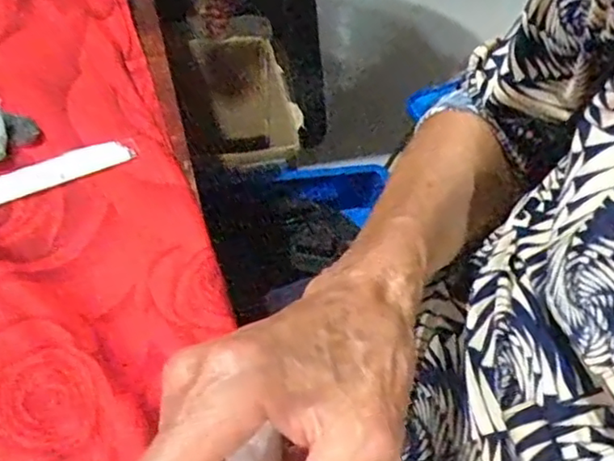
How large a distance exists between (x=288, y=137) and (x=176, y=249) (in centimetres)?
70.8

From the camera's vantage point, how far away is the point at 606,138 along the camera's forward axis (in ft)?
0.832

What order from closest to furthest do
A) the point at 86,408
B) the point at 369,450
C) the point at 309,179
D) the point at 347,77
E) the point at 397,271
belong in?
1. the point at 369,450
2. the point at 397,271
3. the point at 86,408
4. the point at 309,179
5. the point at 347,77

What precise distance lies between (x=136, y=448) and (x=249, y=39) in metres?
0.706

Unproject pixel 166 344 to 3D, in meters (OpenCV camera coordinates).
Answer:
(-0.068, 0.055, 0.298)

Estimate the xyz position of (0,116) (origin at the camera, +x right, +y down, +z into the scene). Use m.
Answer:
(-0.188, -0.070, 0.369)

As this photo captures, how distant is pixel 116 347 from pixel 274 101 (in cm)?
72.1

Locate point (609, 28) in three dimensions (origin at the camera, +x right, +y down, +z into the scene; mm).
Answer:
(120, -80, 253)

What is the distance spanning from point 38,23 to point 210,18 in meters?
0.404

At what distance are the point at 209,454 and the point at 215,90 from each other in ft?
2.548

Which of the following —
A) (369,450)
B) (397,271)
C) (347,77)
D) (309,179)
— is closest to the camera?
(369,450)

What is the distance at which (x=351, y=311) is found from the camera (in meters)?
0.212

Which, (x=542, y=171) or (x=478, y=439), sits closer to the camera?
(x=478, y=439)

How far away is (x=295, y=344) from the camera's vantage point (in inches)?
7.66

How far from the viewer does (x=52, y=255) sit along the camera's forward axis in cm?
32.7

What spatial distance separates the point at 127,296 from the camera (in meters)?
0.315

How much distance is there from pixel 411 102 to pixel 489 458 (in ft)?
2.137

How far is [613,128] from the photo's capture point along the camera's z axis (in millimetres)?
251

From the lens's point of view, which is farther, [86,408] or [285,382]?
[86,408]

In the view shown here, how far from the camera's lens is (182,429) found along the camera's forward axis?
17.1 cm

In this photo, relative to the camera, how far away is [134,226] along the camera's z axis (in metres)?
0.345

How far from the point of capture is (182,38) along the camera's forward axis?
0.823 meters
